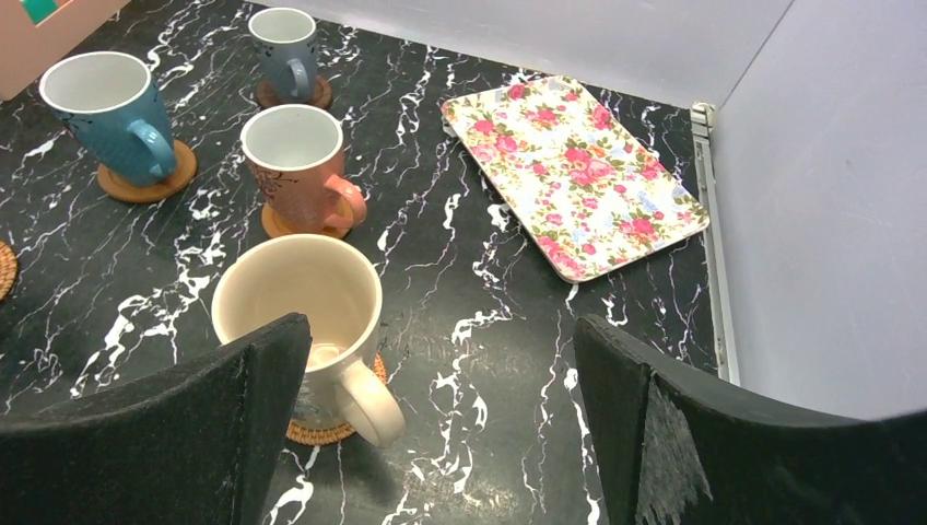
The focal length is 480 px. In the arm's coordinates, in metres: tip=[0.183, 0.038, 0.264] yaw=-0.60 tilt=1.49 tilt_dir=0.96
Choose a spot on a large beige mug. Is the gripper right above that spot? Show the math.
Large beige mug: at (304, 273)
Going straight down, the gripper lands at: (415, 486)
Offset right in the image ~ -0.081 m
Offset up in the image ~ 0.104 m
Image right, in the arm's axes = (cos(yaw), sin(yaw)) = (cos(-0.60), sin(-0.60)) = (0.825, -0.565)
Image up, in the arm's axes = (-sin(yaw), cos(yaw)) = (0.565, 0.825)
Move = offset right * image right + offset up * image up = -0.081 * (0.825, -0.565) + 0.104 * (0.565, 0.825) = (-0.008, 0.132) m
Goal = tip + move = (0.183, 0.038) + (-0.008, 0.132) = (0.175, 0.170) m
Distance to move = sqrt((-0.008)**2 + 0.132**2) = 0.132 m
Lined up (within 0.02 m)? 0.132 >= 0.02, so no
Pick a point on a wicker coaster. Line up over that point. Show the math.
Wicker coaster: at (301, 434)
Going straight down, the gripper lands at: (415, 486)
Offset right in the image ~ -0.089 m
Offset up in the image ~ 0.034 m
Image right, in the arm's axes = (cos(yaw), sin(yaw)) = (cos(-0.60), sin(-0.60)) = (0.825, -0.565)
Image up, in the arm's axes = (-sin(yaw), cos(yaw)) = (0.565, 0.825)
Move = offset right * image right + offset up * image up = -0.089 * (0.825, -0.565) + 0.034 * (0.565, 0.825) = (-0.054, 0.078) m
Goal = tip + move = (0.183, 0.038) + (-0.054, 0.078) = (0.129, 0.116) m
Distance to move = sqrt((-0.054)**2 + 0.078**2) = 0.095 m
Lined up already (within 0.02 m)? 0.095 >= 0.02, so no
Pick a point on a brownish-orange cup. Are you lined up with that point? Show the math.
Brownish-orange cup: at (291, 136)
Going straight down, the gripper lands at: (415, 486)
Offset right in the image ~ -0.126 m
Offset up in the image ~ 0.267 m
Image right, in the arm's axes = (cos(yaw), sin(yaw)) = (cos(-0.60), sin(-0.60)) = (0.825, -0.565)
Image up, in the arm's axes = (-sin(yaw), cos(yaw)) = (0.565, 0.825)
Move = offset right * image right + offset up * image up = -0.126 * (0.825, -0.565) + 0.267 * (0.565, 0.825) = (0.047, 0.291) m
Goal = tip + move = (0.183, 0.038) + (0.047, 0.291) = (0.230, 0.329) m
Distance to move = sqrt(0.047**2 + 0.291**2) = 0.295 m
Lined up (within 0.02 m)? 0.295 >= 0.02, so no
